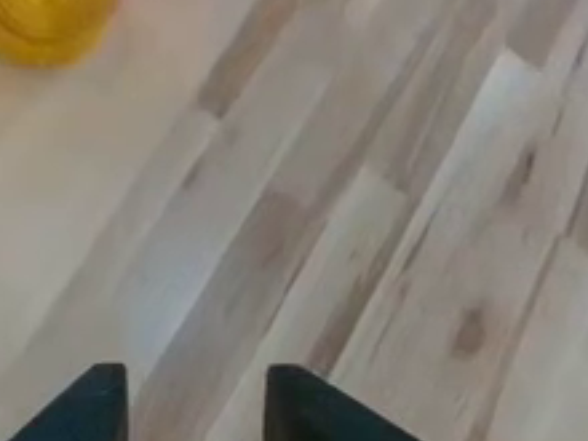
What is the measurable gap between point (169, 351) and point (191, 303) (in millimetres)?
31

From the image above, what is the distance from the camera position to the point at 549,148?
0.622 meters

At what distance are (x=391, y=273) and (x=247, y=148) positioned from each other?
0.116 metres

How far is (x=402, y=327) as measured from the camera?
0.534m

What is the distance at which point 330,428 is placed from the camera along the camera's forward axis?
0.286ft

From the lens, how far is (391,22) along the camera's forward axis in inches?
23.88

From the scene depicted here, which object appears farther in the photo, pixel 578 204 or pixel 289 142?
pixel 578 204

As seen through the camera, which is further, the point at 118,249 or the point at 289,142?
the point at 289,142

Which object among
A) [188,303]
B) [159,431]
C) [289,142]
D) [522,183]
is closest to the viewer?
[159,431]

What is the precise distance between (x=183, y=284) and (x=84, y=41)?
188 mm

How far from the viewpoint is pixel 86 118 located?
13.35 inches

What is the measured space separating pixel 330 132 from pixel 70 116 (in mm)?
248

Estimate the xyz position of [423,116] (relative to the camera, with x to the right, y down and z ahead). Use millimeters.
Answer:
(81, -67, 591)

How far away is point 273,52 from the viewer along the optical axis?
0.563 m

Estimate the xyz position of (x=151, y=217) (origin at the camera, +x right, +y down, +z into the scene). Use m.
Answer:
(-0.083, -0.002, 0.494)

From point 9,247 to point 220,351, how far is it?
0.196 metres

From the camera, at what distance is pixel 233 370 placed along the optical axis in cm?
48.3

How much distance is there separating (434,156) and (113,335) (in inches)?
9.61

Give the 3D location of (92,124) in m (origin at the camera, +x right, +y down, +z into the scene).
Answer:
(-0.081, -0.039, 0.339)

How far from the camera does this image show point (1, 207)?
313 millimetres

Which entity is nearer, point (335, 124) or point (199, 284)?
point (199, 284)

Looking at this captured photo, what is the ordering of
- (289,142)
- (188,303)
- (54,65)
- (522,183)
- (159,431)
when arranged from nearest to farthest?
(54,65) < (159,431) < (188,303) < (289,142) < (522,183)

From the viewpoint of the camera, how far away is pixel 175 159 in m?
0.512
